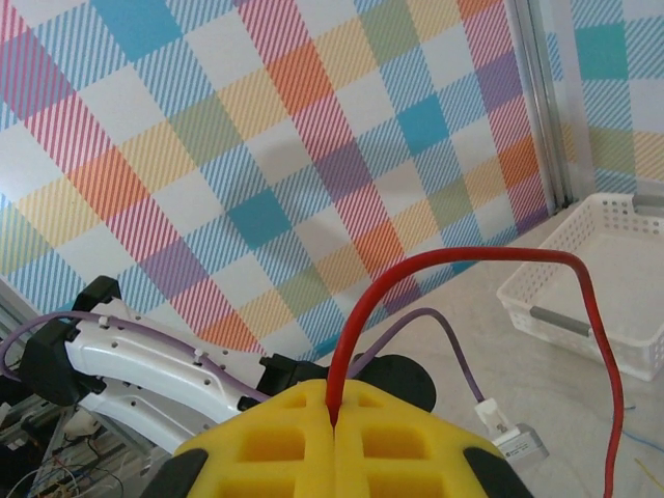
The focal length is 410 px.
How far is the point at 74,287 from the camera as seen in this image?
675mm

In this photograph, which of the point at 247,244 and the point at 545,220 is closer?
the point at 247,244

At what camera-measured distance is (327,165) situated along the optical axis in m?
0.729

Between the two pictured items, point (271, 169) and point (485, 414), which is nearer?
point (485, 414)

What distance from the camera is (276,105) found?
2.191 ft

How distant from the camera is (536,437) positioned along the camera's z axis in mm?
328

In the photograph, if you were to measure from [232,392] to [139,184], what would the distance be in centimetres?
43.3

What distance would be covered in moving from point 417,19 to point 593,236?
1.624 ft

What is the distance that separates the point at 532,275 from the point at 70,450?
1.038 metres

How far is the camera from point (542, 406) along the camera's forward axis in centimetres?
54.0

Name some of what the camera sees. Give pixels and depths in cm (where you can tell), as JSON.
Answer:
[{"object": "red cable", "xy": [457, 256]}, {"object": "white basket", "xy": [633, 275], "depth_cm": 63.9}]

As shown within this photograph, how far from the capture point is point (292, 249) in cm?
76.7

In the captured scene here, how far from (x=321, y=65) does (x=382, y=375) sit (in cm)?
53.4

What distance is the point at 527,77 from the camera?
30.69 inches

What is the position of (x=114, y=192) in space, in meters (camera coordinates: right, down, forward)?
(-0.336, -0.092, 0.641)

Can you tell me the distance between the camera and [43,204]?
2.028 ft

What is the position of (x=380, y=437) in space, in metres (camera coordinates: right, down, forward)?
(0.009, 0.033, 0.071)

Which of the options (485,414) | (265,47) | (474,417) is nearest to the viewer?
(485,414)
